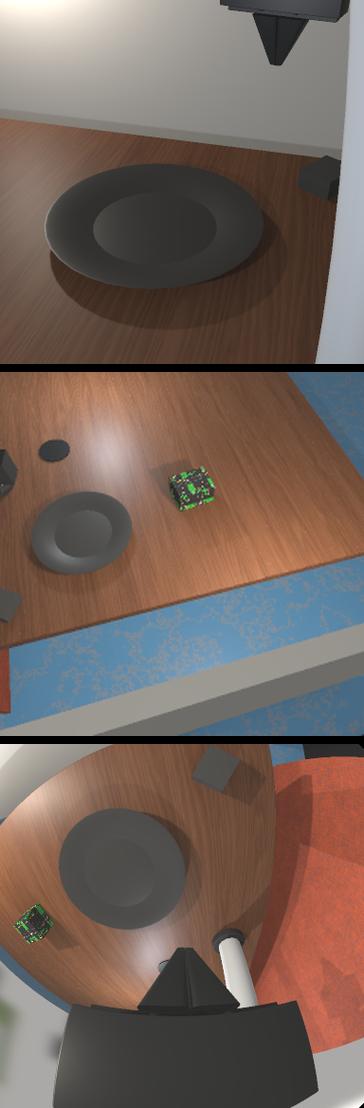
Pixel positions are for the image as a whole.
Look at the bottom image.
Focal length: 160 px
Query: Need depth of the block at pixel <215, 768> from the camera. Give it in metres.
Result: 0.15 m
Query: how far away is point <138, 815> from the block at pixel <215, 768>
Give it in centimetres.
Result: 14 cm
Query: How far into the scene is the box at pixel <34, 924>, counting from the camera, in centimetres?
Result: 30 cm
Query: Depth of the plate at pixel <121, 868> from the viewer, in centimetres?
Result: 28 cm
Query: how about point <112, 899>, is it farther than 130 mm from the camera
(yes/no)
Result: yes
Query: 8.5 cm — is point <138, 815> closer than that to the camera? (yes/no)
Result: no
